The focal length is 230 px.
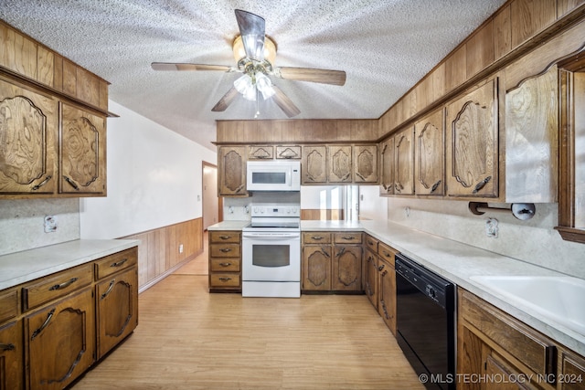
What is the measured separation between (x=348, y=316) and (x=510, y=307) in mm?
1737

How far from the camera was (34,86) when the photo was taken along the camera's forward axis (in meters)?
1.54

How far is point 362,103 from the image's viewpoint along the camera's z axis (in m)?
2.62

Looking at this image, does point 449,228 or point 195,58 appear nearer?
point 195,58

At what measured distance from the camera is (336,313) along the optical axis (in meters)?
2.49

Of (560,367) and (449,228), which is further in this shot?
(449,228)

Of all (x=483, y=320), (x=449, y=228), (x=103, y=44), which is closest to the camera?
(x=483, y=320)

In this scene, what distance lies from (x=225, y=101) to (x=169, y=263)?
285cm

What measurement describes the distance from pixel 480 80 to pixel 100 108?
2.87 metres

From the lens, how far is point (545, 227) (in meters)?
1.31

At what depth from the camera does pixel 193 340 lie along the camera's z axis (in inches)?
81.0

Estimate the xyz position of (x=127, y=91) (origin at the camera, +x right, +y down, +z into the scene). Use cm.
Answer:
(-164, -103, 230)

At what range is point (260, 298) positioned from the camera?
285 cm

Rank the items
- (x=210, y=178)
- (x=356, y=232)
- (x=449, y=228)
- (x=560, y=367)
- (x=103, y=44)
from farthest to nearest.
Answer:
(x=210, y=178) > (x=356, y=232) > (x=449, y=228) > (x=103, y=44) > (x=560, y=367)

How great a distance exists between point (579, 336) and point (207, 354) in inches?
84.0

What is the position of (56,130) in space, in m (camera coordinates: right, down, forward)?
(-1.72, -0.47, 1.68)

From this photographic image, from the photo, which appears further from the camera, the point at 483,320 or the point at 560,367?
the point at 483,320

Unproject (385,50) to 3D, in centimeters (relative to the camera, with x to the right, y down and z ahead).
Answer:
(65, -102, 163)

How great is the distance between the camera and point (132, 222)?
9.49 ft

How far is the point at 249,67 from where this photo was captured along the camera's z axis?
4.64 ft

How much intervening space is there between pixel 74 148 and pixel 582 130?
308cm

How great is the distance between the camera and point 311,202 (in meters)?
3.96

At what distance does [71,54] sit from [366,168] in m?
3.14
